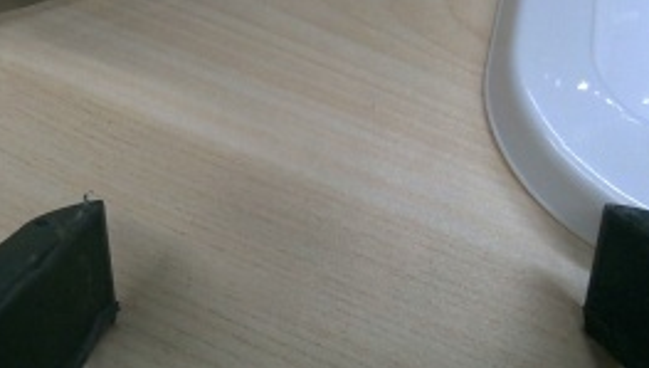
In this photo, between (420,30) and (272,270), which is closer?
(272,270)

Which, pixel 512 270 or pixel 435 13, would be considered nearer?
pixel 512 270

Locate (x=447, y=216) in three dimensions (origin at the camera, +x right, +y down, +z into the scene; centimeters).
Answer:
(2.5, 0.7, 11.0)

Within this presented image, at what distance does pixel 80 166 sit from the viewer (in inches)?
4.43

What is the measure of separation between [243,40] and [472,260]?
0.243 ft

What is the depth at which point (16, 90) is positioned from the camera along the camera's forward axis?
0.399 feet

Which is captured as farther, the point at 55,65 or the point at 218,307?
the point at 55,65

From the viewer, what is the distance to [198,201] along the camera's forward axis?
0.110 meters

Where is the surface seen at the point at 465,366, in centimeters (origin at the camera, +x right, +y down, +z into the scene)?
(2.5, 3.2, 9.6)

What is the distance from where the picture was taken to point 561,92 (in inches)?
4.34

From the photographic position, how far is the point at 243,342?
0.096 m

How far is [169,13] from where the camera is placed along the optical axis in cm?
13.4

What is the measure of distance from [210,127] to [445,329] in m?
0.065

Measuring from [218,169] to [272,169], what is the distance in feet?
0.038

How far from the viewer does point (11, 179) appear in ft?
0.362

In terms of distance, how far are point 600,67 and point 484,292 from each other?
5.4cm

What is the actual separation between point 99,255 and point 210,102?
5.1 centimetres

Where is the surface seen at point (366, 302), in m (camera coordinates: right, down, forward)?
(0.008, 0.022, 0.101)

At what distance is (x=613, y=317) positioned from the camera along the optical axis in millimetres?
82

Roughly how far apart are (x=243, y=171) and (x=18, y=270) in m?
0.056

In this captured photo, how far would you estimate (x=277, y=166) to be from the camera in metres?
0.114
